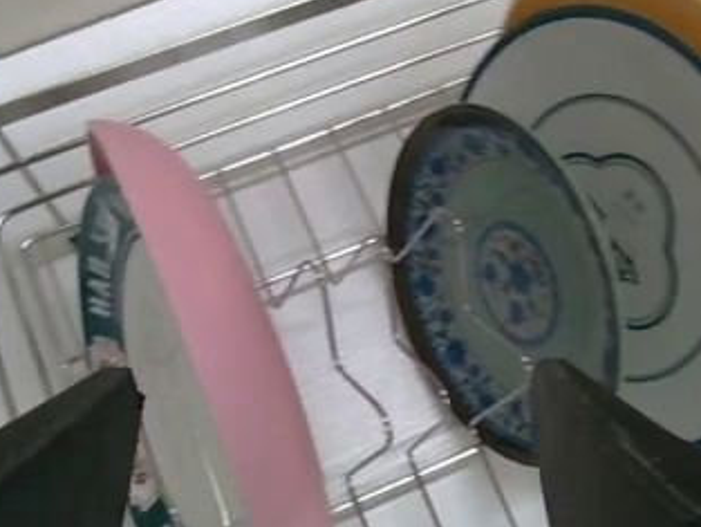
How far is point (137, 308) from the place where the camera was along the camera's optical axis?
0.35 m

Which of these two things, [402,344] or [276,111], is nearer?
[402,344]

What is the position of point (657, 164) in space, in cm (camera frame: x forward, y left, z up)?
(31.8, -11.1, 3.6)

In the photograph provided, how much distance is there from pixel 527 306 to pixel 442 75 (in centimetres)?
17.3

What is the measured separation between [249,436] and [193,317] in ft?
0.11

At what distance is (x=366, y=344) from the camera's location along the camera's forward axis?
430 millimetres

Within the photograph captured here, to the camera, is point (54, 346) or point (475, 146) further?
point (54, 346)

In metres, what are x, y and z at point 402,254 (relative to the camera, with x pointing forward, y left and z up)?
(0.413, -0.024, 0.004)

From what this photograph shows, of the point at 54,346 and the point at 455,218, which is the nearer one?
the point at 455,218

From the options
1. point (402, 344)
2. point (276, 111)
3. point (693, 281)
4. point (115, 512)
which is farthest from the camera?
point (276, 111)

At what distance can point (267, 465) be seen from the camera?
223 millimetres

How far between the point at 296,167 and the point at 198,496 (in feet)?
0.61

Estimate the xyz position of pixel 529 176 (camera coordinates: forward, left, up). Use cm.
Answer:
(33.0, -6.7, 3.3)

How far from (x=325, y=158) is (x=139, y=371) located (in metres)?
0.16

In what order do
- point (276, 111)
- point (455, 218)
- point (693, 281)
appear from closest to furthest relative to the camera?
point (693, 281) → point (455, 218) → point (276, 111)

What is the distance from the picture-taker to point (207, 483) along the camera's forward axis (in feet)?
1.09

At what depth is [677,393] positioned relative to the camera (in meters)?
0.33

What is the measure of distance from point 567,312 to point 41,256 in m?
0.26

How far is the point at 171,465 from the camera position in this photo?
0.36 metres

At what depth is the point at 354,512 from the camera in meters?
0.40

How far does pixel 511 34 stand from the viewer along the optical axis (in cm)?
35.7

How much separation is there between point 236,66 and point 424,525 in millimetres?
257

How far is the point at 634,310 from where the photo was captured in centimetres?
34.1
